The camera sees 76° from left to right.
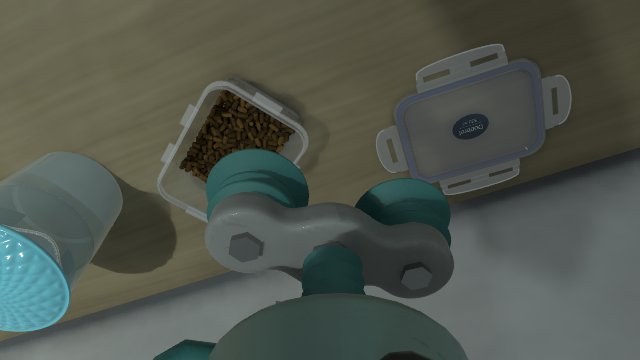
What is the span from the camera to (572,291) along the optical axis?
1.108 feet

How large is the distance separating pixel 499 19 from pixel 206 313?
444mm

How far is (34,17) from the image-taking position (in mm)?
363

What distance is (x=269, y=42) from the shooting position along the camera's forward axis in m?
0.372

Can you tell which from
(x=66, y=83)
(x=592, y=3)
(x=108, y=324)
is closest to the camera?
(x=592, y=3)

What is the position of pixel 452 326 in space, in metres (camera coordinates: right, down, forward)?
(0.115, 0.127, 0.353)

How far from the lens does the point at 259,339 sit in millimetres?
63

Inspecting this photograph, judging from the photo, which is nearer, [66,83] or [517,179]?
[66,83]

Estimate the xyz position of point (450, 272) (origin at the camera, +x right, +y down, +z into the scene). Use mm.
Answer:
(37, 26, 115)

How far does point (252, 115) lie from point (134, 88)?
117 mm

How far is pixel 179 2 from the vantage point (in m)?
0.356

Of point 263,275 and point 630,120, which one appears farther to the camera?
point 263,275

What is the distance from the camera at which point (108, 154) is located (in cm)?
43.2

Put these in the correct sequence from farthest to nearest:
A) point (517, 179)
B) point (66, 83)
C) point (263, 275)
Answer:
point (263, 275), point (517, 179), point (66, 83)

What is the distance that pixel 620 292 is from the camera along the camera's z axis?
1.055 feet

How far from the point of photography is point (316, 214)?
108mm

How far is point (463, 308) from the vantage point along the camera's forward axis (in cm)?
36.3

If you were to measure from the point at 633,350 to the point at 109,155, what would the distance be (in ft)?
1.606

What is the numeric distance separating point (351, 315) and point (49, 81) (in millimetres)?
439

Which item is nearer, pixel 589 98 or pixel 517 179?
pixel 589 98

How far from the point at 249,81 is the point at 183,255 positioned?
241 millimetres

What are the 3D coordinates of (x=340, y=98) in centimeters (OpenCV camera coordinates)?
(2.0, -8.0, 39.9)

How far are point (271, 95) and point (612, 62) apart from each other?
12.66 inches
